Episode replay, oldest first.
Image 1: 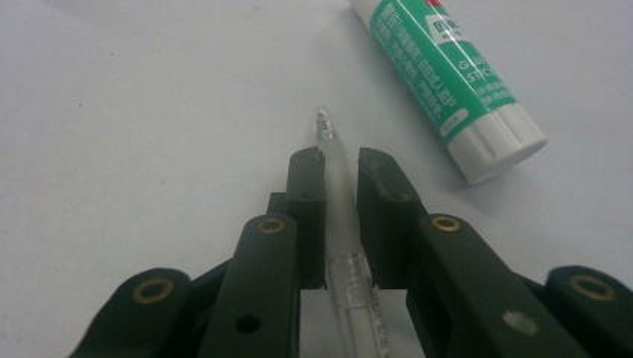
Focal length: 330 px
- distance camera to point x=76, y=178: 11.4 cm
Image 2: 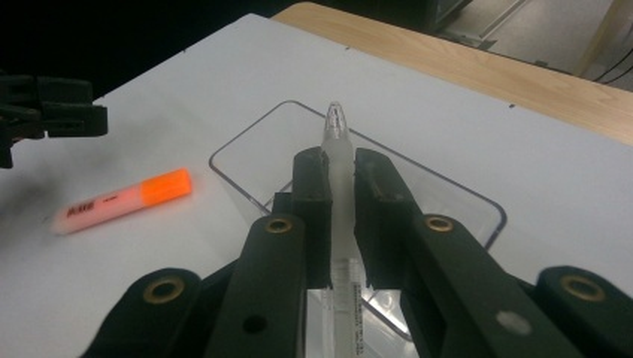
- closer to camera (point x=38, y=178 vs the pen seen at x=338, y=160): the pen seen at x=338, y=160
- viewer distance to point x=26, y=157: 35.7 cm
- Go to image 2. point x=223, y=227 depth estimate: 26.2 cm
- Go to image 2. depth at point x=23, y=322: 23.3 cm
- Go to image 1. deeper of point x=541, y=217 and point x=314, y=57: point x=314, y=57
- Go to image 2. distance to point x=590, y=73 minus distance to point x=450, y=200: 105.2 cm
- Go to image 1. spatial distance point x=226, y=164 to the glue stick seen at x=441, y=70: 7.9 cm
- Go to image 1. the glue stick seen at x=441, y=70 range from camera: 10.3 cm
